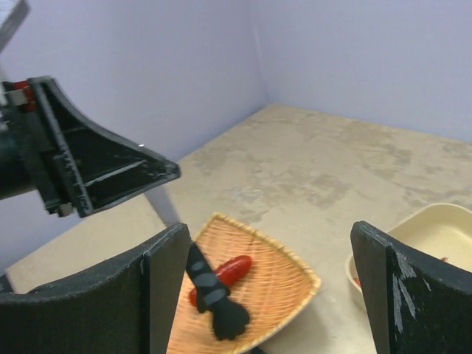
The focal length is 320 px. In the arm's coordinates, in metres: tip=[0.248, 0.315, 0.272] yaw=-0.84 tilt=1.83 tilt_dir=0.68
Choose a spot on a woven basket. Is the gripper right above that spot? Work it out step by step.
Woven basket: at (276, 290)
Going straight down, the gripper lands: below the picture
Offset right in the picture ~ -0.039 m
Offset up in the picture ~ 0.153 m
Picture right, in the arm's axes = (cos(yaw), sin(yaw)) = (cos(-0.84), sin(-0.84)) = (0.667, -0.745)
Picture up, in the arm's axes = (-sin(yaw), cos(yaw)) = (0.745, 0.667)
Move = offset right * picture right + offset up * picture up = -0.039 * (0.667, -0.745) + 0.153 * (0.745, 0.667) = (0.088, 0.131) m
New position = tip + move = (0.248, 0.315) + (0.088, 0.131) = (0.336, 0.446) m
Distance to move = sqrt(0.088**2 + 0.131**2) = 0.158 m
Lined up (within 0.02 m)? 0.158 >= 0.02, so no
